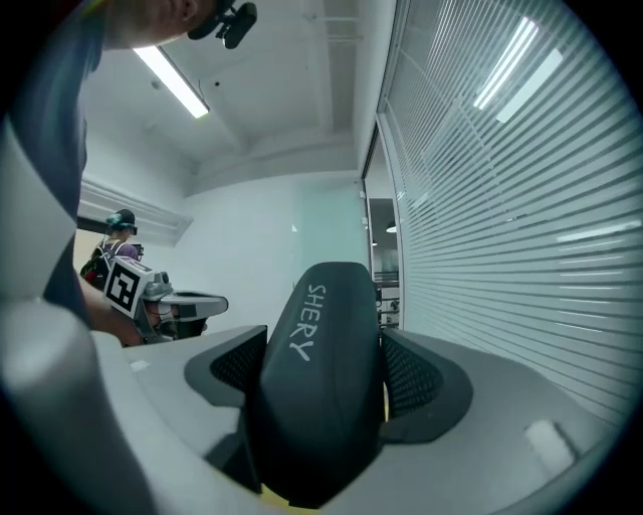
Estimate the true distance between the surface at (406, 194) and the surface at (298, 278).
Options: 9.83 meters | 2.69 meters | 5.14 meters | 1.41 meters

1.41 meters

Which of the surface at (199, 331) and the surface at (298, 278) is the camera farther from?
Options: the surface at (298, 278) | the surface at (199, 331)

the surface at (298, 278)

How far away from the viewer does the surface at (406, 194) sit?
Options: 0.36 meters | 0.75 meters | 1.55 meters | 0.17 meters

0.75 meters

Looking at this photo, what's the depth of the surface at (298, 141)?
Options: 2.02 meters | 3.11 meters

2.02 meters

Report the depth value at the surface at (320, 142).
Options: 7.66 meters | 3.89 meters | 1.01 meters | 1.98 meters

1.98 meters

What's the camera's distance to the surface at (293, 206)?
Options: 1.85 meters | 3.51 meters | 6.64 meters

1.85 meters

